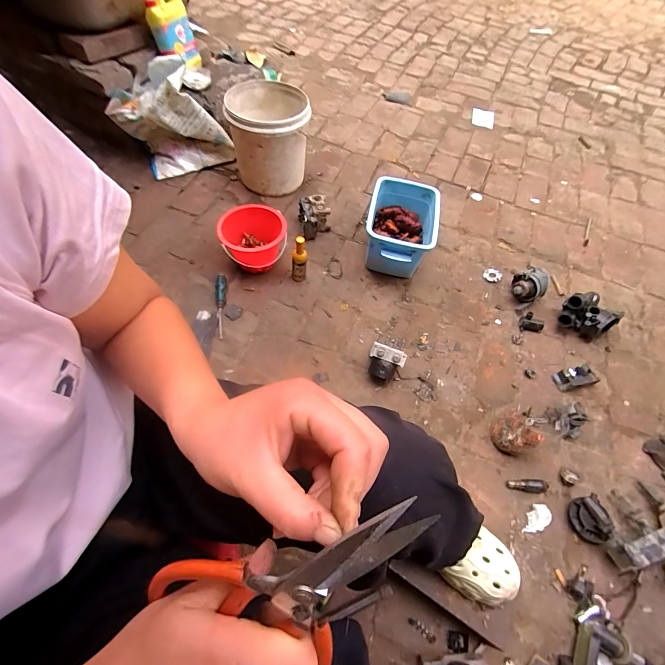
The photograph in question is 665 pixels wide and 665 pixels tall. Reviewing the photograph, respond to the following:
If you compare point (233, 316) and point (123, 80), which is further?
point (123, 80)

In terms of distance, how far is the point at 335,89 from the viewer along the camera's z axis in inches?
68.57

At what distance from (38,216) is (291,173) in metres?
1.102

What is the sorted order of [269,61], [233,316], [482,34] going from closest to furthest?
[233,316], [269,61], [482,34]

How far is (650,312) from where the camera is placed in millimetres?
1054

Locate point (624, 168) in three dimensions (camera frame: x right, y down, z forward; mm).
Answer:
(1171, -659, 1427)

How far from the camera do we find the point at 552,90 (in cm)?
174.8

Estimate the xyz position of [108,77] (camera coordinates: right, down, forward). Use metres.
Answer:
(-0.691, -0.786, 1.097)

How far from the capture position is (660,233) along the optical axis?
120.1cm

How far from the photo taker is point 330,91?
1.743 meters

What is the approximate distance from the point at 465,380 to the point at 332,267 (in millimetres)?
505

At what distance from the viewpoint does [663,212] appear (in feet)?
4.141

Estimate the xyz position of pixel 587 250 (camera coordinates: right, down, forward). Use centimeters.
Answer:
(85.3, -27.3, 118.8)

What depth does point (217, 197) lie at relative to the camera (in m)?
1.234

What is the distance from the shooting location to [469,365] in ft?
3.104

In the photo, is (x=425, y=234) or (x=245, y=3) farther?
(x=245, y=3)

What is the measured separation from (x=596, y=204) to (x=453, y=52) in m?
1.333

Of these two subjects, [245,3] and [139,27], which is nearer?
[139,27]

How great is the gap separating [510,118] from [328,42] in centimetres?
109.6

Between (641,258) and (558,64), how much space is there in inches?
53.89

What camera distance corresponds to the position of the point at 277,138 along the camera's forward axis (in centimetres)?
107.1

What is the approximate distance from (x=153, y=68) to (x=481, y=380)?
4.381 ft

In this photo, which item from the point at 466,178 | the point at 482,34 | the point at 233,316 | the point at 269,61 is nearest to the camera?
the point at 233,316
